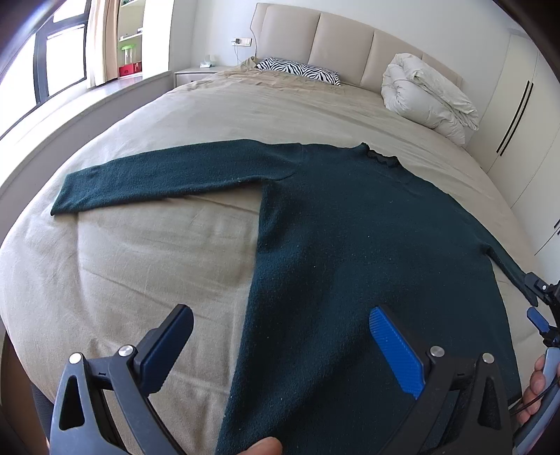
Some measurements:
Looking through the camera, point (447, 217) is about 34 centimeters away.
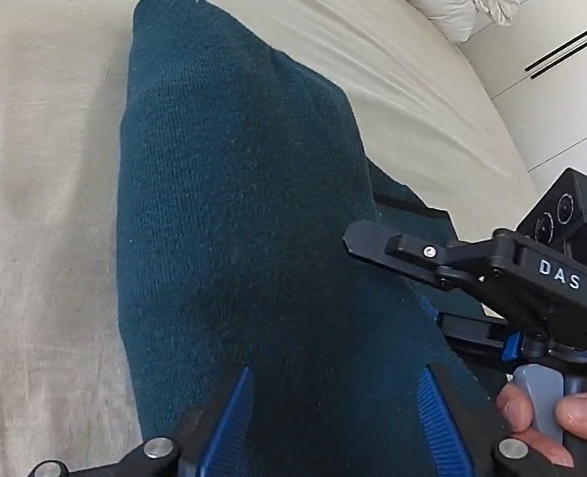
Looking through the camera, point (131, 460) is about 7 centimeters away.
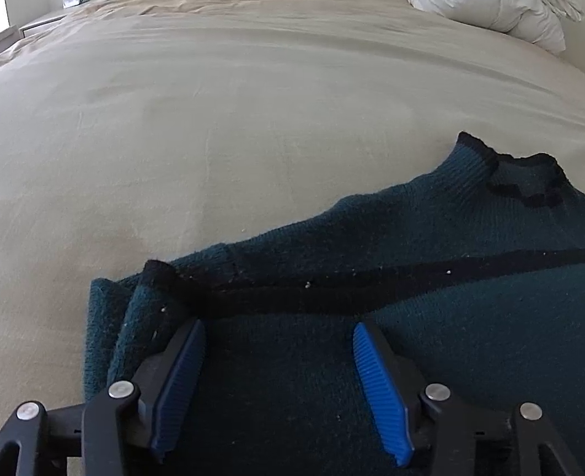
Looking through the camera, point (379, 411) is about 8 centimeters away.
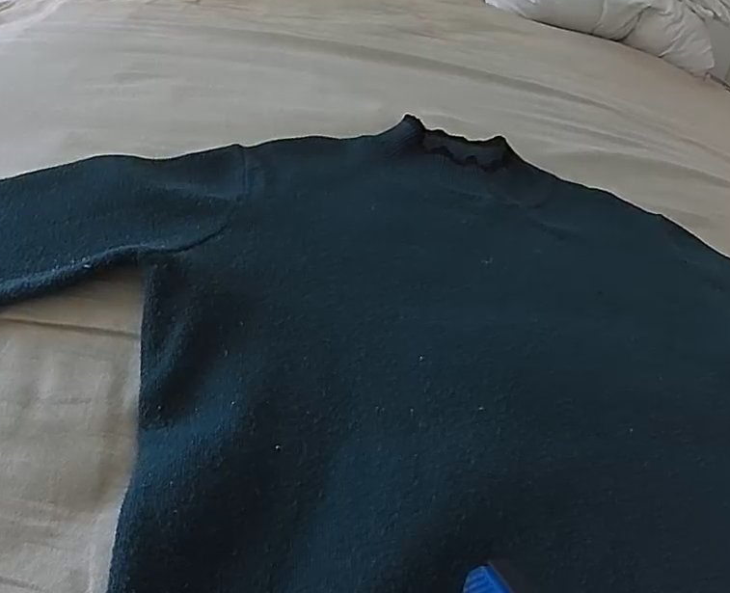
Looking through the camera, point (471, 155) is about 50 centimeters away.
